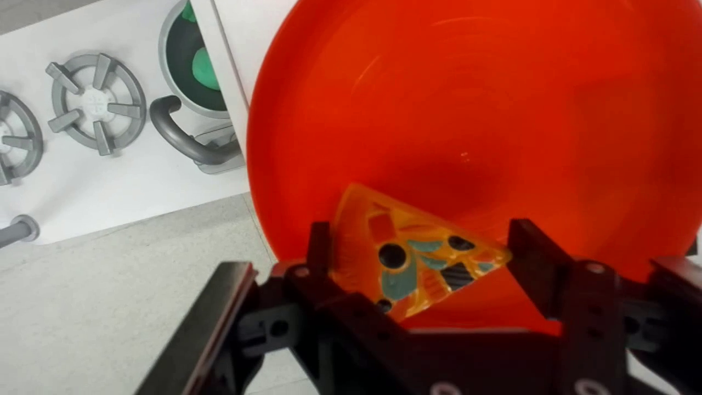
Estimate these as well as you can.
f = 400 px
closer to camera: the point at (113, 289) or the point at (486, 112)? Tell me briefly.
The nearer one is the point at (486, 112).
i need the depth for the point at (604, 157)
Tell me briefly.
166 mm from the camera.
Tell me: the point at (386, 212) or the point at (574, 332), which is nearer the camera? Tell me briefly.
The point at (574, 332), it seems.
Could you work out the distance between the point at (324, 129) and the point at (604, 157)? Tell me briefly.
roughly 118 mm
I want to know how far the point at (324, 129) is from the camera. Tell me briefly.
The point at (324, 129) sits about 180 mm away.
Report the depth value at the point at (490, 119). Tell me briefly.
I'd estimate 172 mm.
